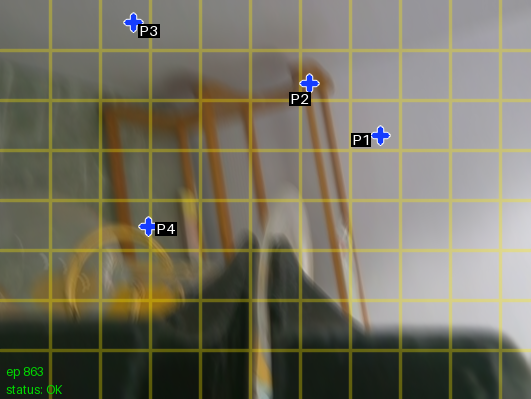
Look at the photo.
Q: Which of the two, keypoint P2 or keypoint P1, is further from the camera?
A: keypoint P1
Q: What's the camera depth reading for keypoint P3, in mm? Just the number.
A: 451
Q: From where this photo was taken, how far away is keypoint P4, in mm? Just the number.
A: 644
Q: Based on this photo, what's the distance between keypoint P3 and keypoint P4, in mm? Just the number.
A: 304
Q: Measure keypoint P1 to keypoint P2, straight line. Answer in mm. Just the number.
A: 186
